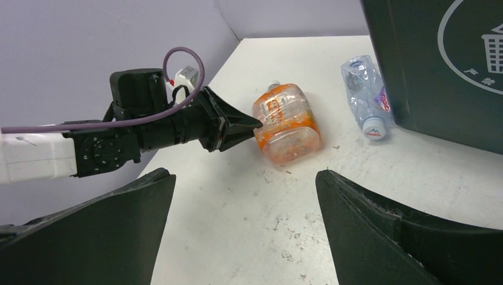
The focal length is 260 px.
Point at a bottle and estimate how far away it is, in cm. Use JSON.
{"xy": [287, 136], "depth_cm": 41.9}
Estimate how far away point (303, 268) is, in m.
0.355
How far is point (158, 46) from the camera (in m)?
0.673
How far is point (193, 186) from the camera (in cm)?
55.4
